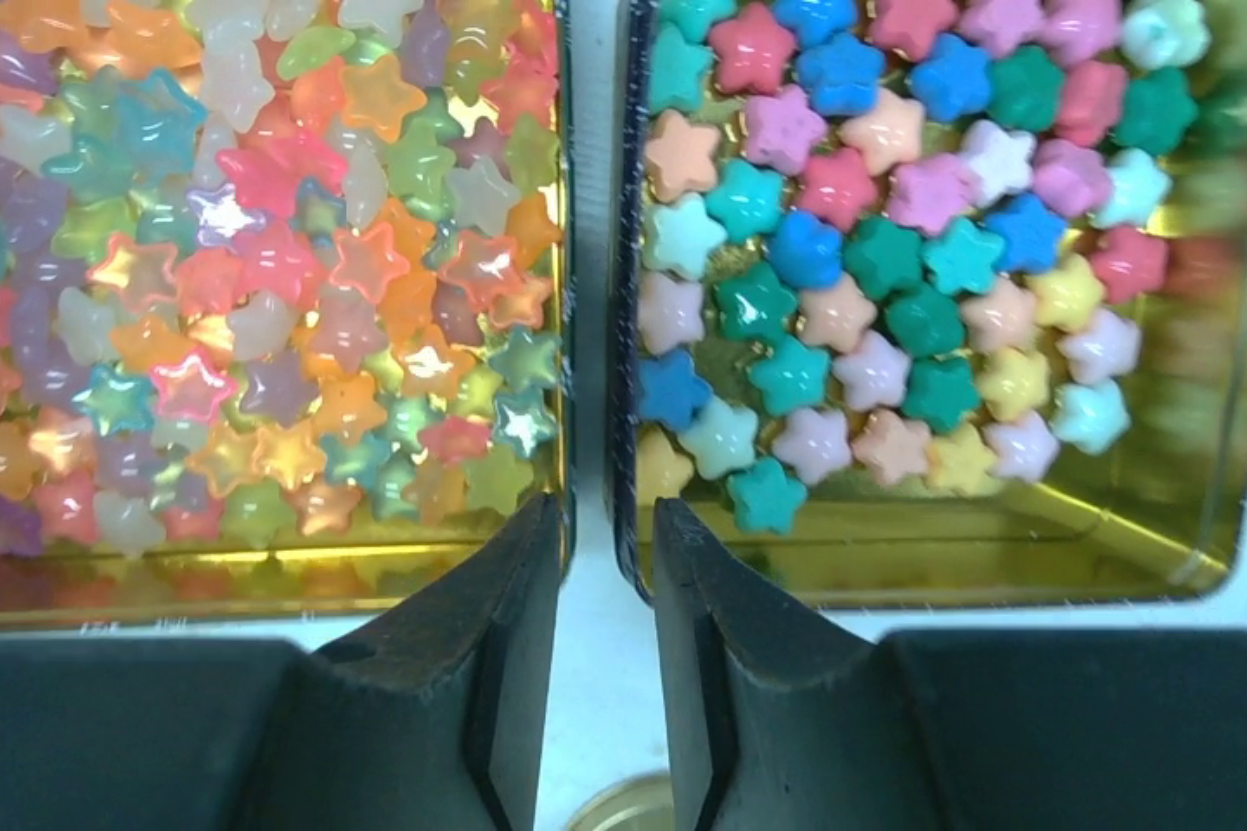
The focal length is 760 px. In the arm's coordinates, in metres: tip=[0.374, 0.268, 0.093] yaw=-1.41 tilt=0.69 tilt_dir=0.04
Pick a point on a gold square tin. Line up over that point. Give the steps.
Gold square tin: pixel (1121, 532)
Spot straight below the gripper: (580, 424)
Error right in the image: about 0.167 m
Error up in the image: about -0.033 m
Image right, in the arm's axes = (cos(yaw), sin(yaw)) = (cos(-1.41), sin(-1.41)) = (0.160, -0.987)
Image up, in the arm's axes = (-sin(yaw), cos(yaw)) = (0.987, 0.160)
Move = error right * image right + error up * image up = 0.167 * (0.160, -0.987) + (-0.033) * (0.987, 0.160) = (-0.006, -0.170) m
Target = tip + move = (0.374, 0.268) + (-0.006, -0.170) = (0.368, 0.098) m
Length of the move = sqrt((-0.006)^2 + (-0.170)^2) = 0.170 m
Lined up already (within 0.02 m)? 0.170 >= 0.02, so no
